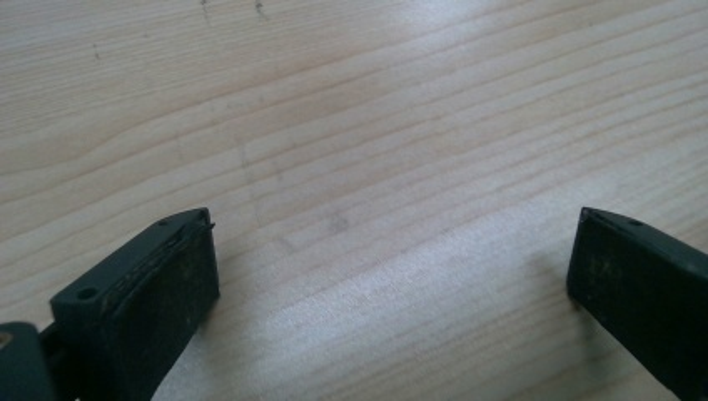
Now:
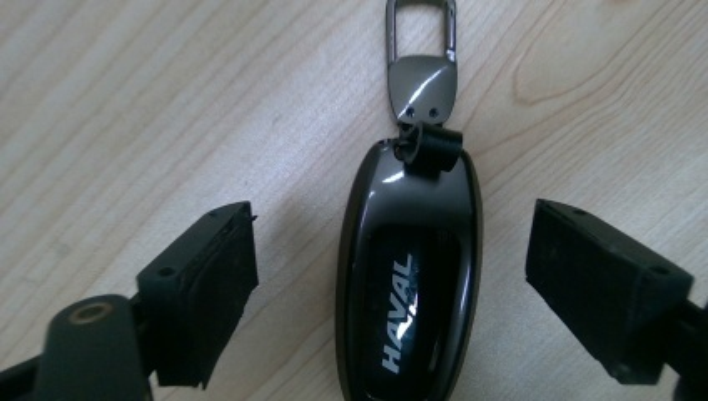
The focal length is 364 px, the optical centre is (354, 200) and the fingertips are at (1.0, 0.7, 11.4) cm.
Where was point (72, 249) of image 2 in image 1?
[351, 228]
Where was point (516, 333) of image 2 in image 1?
out of view
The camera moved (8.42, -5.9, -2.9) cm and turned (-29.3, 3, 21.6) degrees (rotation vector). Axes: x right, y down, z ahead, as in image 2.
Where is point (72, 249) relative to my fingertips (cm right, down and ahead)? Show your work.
In image 1: (351, 228)
Lens distortion: small
With the camera's turn undone = (351, 228) rotated by (29.3, -3, -21.6) degrees = (305, 39)
Shift in x = 305 - 72 = 233 px
Pixels from centre = 305 - 354 = -49 px
Depth = (focal length * move right - pixels from centre * move ahead) / shift = (364 * 8.42 - (-49) * (-2.9)) / 233 = (3064.88 - 142.1) / 233 = 2922.78 / 233 = 12.5 cm
Right of the camera = (x - centre x) * depth / focal length = (72 - 354) * 12.5 / 364 = -9.7 cm
Down from the camera = (y - centre y) * depth / focal length = (249 - 200) * 12.5 / 364 = 1.7 cm
Offset = (right, down, depth) - fingertips = (-9.7, 1.7, 12.5) - (1.0, 0.7, 11.4) = (-10.7, 1.0, 1.1) cm
Would closing now pinch that exact spot? no
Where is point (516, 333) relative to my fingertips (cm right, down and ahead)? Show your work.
In image 1: out of view, so can't triangulate
Depth by eye: about 12.1 cm
Right of the camera = (x - centre x) * depth / focal length = (516 - 354) * 12.1 / 364 = 5.4 cm
Down from the camera = (y - centre y) * depth / focal length = (333 - 200) * 12.1 / 364 = 4.4 cm
Offset = (right, down, depth) - fingertips = (5.4, 4.4, 12.1) - (1.0, 0.7, 11.4) = (4.4, 3.7, 0.7) cm
Would closing now pinch that exact spot? no
